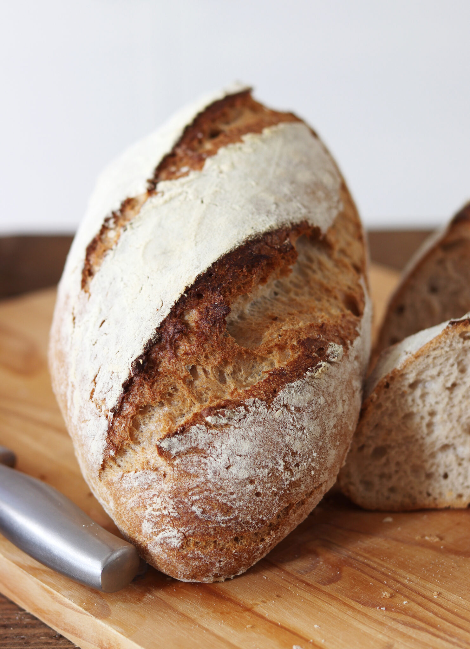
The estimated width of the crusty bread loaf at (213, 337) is 13.9cm.
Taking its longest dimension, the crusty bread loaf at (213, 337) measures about 21.5cm.
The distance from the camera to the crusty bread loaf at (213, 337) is 43.9cm.
